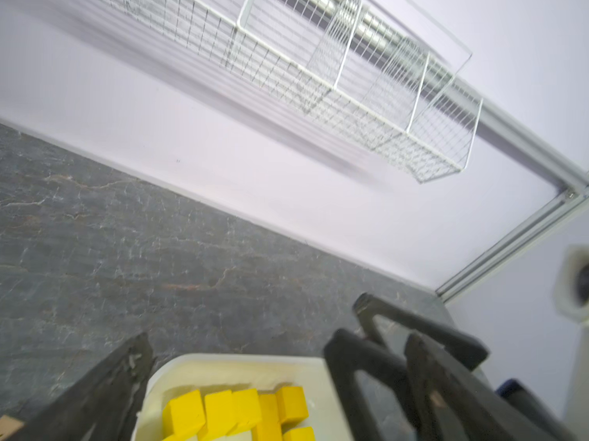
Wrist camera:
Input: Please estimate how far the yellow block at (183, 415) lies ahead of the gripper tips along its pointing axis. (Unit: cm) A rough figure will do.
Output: About 8 centimeters, forward only.
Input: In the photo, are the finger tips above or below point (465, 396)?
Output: In the photo, the finger tips are above point (465, 396).
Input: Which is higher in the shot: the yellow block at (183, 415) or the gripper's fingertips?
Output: In the shot, the gripper's fingertips appear higher than the yellow block at (183, 415).
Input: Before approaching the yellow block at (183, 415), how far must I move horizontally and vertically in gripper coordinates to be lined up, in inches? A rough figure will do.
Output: Move the gripper 3 inches to the left and 8 inches down.
